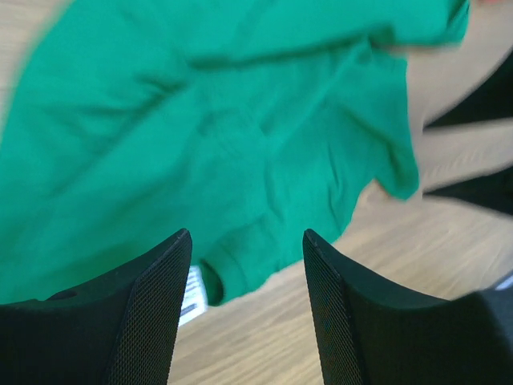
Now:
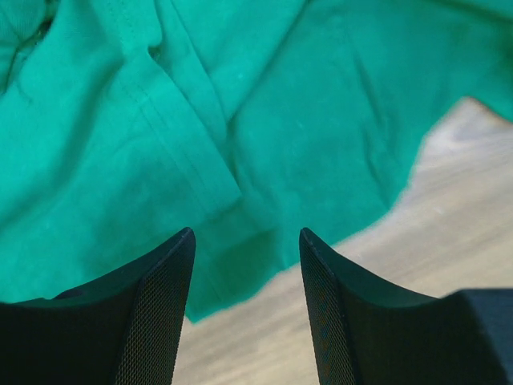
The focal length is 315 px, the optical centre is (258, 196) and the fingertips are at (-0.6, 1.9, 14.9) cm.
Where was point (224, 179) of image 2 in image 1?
[261, 198]
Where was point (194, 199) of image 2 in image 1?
[240, 209]
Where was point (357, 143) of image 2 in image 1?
[325, 193]
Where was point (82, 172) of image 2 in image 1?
[181, 180]
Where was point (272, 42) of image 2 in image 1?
[296, 126]
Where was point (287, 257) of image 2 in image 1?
[282, 261]
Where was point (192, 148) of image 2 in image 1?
[246, 176]
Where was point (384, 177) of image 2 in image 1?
[338, 216]
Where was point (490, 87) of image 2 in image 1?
[383, 175]
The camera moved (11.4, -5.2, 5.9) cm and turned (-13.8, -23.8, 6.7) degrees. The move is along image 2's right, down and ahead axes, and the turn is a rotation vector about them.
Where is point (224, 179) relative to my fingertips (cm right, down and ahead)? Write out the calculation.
In image 1: (261, 198)
Lens distortion: small
Corrected for the turn = (261, 198) rotated by (13.8, 23.8, -6.7) degrees = (399, 107)
Parallax in x = 399 - 224 = 175 px
Pixels from centre = 399 - 258 = 141 px
Depth = (focal length * move right - pixels from centre * move ahead) / parallax = (315 * 11.4 - 141 * 5.9) / 175 = (3591 - 831.9) / 175 = 2759.1 / 175 = 15.8 cm
Right of the camera = (x - centre x) * depth / focal length = (224 - 258) * 15.8 / 315 = -1.7 cm
Down from the camera = (y - centre y) * depth / focal length = (179 - 196) * 15.8 / 315 = -0.9 cm
Offset = (right, down, depth) - fingertips = (-1.7, -0.9, 15.8) - (-0.6, 1.9, 14.9) = (-1.1, -2.8, 0.9) cm
Would the fingertips close on that exact spot? no
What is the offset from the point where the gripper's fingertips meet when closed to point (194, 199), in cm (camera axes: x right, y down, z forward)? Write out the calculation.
In image 1: (240, 209)
Lens distortion: small
Corrected for the turn = (240, 209) rotated by (13.8, 23.8, -6.7) degrees = (374, 124)
Parallax in x = 374 - 194 = 180 px
Pixels from centre = 374 - 258 = 116 px
Depth = (focal length * move right - pixels from centre * move ahead) / parallax = (315 * 11.4 - 116 * 5.9) / 180 = (3591 - 684.4) / 180 = 2906.6 / 180 = 16.1 cm
Right of the camera = (x - centre x) * depth / focal length = (194 - 258) * 16.1 / 315 = -3.3 cm
Down from the camera = (y - centre y) * depth / focal length = (199 - 196) * 16.1 / 315 = 0.2 cm
Offset = (right, down, depth) - fingertips = (-3.3, 0.2, 16.1) - (-0.6, 1.9, 14.9) = (-2.7, -1.7, 1.2) cm
Would the fingertips close on that exact spot? no
